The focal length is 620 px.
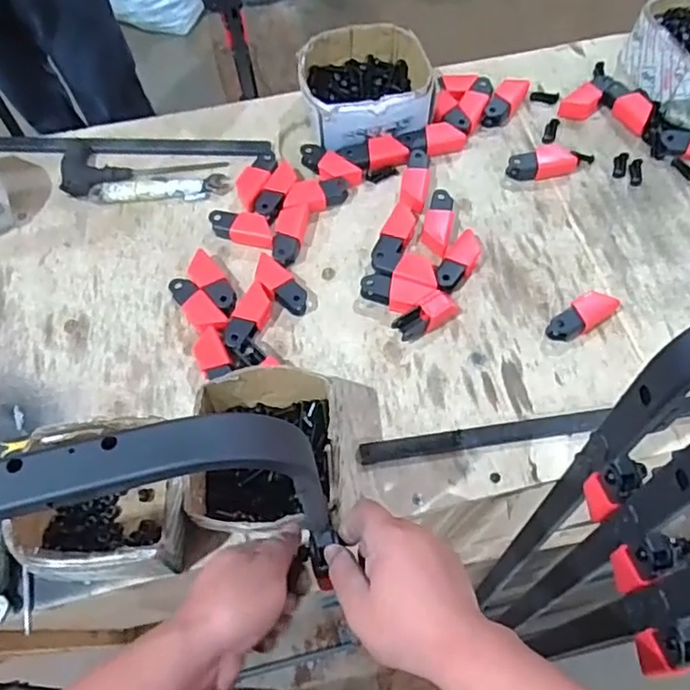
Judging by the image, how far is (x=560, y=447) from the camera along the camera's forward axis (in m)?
0.675

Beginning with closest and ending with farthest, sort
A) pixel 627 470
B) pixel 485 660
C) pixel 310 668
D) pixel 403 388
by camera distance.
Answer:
pixel 485 660
pixel 627 470
pixel 403 388
pixel 310 668

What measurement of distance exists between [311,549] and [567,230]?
0.547 metres

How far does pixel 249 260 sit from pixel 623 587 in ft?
1.753

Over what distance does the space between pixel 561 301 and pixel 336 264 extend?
28.0cm

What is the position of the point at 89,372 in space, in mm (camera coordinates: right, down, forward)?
(-296, 32, 721)

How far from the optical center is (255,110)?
912mm

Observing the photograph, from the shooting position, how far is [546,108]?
93.1 cm

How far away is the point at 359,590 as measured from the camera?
1.416ft

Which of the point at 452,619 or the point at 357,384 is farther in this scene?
the point at 357,384

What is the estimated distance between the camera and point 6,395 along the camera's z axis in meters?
0.707

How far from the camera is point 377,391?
0.702 m

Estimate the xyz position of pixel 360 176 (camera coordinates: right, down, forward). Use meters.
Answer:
(0.020, -0.226, 0.833)

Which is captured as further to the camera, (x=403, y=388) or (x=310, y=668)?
(x=310, y=668)

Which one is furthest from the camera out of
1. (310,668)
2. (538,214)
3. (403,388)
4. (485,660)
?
(310,668)

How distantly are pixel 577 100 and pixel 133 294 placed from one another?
682 millimetres

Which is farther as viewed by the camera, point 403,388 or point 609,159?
point 609,159

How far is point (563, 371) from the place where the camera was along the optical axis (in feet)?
2.348

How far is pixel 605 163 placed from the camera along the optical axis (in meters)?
0.867

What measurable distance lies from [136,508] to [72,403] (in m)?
0.154

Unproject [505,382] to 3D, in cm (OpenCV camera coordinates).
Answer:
(18.3, 4.3, 70.8)

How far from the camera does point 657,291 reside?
773 mm

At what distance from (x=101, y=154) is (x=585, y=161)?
26.43 inches
